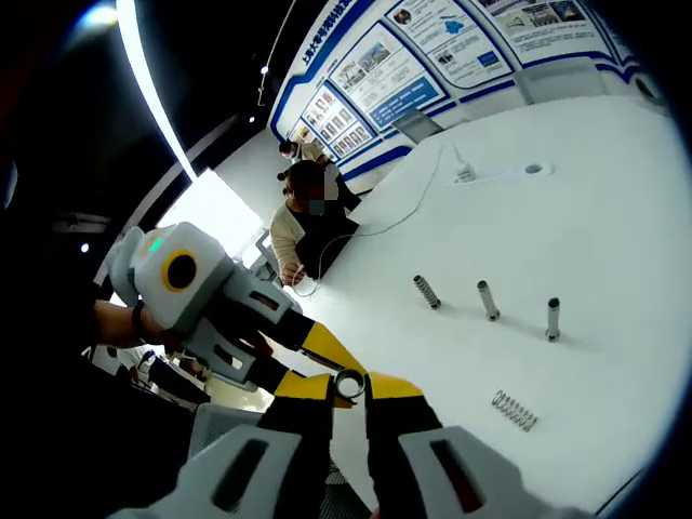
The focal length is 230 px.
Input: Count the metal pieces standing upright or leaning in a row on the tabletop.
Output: There are three metal pieces in the row.
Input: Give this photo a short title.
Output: Grippers over a white table of small parts
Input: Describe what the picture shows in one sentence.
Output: A fisheye view shows yellow-tipped grippers holding a small round metal part beside a white table with a coil spring and slim metal pieces on it, while people sit in the background near a wall of display posters.
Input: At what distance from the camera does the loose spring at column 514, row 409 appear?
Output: about 13.4 cm
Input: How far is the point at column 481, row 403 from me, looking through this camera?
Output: about 16.2 cm
